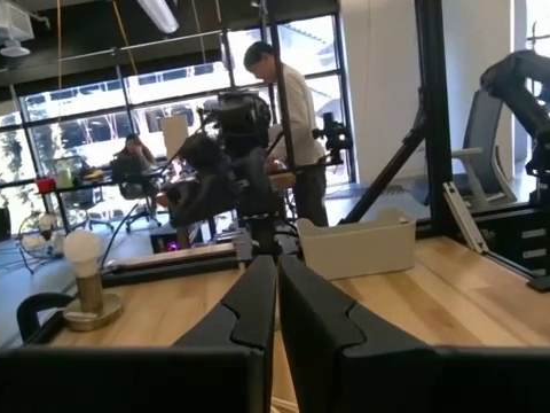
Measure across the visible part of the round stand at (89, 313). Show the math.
True span: about 8.9 cm
Edge pixels: (65, 318), (121, 307)
Span in the image = sqrt((121 - 65)^2 + (318 - 307)^2) = 57 px
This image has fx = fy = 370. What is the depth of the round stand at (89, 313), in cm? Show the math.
Distance = focal length * true span / span in the image = 370 * 8.9 / 57 = 57.8 cm
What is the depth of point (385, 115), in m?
3.679
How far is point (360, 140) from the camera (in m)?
3.745
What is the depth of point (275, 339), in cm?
48.9
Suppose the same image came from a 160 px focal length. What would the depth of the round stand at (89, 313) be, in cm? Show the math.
Distance = focal length * true span / span in the image = 160 * 8.9 / 57 = 25.0 cm
